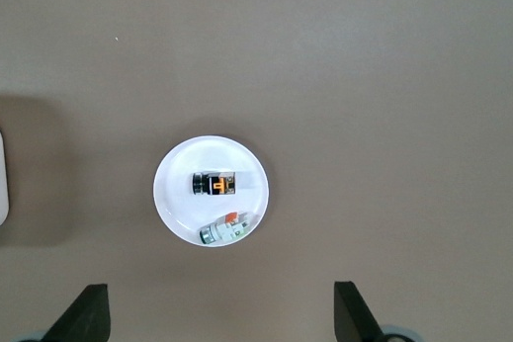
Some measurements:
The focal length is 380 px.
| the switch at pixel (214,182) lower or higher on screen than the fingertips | higher |
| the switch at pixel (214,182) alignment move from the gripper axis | left 3.4cm, down 3.8cm |
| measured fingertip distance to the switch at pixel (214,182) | 43.0cm |
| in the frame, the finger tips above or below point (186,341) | above |
